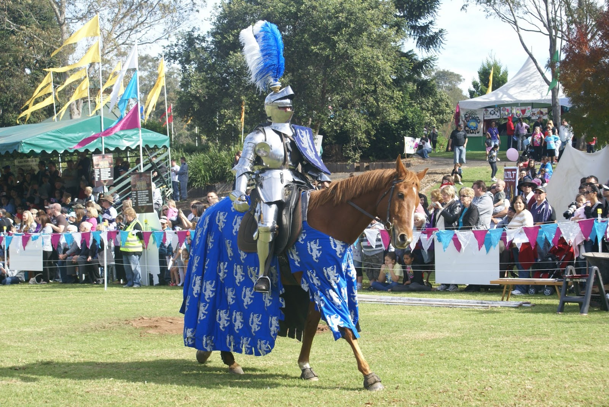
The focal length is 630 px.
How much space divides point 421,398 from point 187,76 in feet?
86.5

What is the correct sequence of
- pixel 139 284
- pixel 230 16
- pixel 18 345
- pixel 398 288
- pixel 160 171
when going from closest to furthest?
pixel 18 345
pixel 398 288
pixel 139 284
pixel 160 171
pixel 230 16

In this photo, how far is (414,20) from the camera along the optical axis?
35062 mm

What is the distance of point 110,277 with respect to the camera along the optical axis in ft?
52.8

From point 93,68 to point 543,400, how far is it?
40228 millimetres

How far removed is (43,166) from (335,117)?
12.3 metres

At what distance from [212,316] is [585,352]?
372 cm

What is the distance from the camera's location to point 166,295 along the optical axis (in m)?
12.9

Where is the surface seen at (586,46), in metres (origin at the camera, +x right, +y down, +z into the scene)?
(7.39, -4.12, 16.55)

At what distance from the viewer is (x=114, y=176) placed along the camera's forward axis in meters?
24.5

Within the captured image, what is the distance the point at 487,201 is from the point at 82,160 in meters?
17.4

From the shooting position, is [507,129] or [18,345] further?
[507,129]

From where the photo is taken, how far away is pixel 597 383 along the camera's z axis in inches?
201

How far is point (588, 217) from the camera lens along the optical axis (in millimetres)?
11273

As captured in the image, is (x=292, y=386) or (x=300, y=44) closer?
(x=292, y=386)

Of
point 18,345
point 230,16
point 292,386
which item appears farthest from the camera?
point 230,16

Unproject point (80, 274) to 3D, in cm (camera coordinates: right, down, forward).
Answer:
(-563, 179, 1589)

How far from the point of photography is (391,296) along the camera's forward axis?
11156 mm

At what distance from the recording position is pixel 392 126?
101 feet

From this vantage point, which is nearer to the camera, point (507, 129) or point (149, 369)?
point (149, 369)

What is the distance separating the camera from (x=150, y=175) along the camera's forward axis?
1574 cm

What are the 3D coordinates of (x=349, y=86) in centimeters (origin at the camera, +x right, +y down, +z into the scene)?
(190, -498, 2681)

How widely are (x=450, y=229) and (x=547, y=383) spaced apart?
7488mm
